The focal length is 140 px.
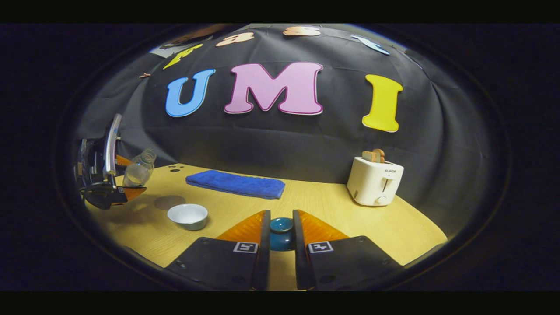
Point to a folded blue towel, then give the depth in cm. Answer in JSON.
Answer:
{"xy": [235, 184], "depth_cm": 44.9}

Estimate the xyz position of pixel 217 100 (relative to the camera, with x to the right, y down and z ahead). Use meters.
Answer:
(-0.272, -0.294, 0.505)

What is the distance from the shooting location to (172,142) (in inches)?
23.01

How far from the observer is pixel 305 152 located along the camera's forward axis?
50.2 cm

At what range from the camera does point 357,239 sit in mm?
66

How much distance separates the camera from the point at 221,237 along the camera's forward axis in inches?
3.15

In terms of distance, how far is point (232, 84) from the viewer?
0.484 metres

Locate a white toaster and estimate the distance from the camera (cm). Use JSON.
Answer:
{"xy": [375, 181], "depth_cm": 29.6}

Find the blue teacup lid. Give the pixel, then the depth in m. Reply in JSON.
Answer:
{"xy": [281, 228], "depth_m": 0.111}

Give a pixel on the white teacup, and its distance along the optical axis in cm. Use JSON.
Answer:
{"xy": [187, 216], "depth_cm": 22.1}

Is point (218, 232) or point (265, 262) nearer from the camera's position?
point (265, 262)

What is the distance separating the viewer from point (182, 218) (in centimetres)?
20.8

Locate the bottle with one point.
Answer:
[139, 168]

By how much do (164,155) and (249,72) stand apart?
0.702 m

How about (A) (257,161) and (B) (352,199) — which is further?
(A) (257,161)

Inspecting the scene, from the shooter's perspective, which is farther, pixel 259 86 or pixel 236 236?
pixel 259 86

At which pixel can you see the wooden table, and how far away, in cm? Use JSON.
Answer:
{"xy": [332, 210], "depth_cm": 32.6}

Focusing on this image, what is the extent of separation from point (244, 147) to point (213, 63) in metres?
0.538

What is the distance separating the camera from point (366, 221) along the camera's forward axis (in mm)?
256

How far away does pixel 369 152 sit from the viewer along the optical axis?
366 millimetres

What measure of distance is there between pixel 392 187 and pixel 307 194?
264mm

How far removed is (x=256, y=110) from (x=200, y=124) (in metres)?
0.285

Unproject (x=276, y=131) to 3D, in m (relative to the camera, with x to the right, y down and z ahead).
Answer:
(-0.017, -0.121, 0.499)
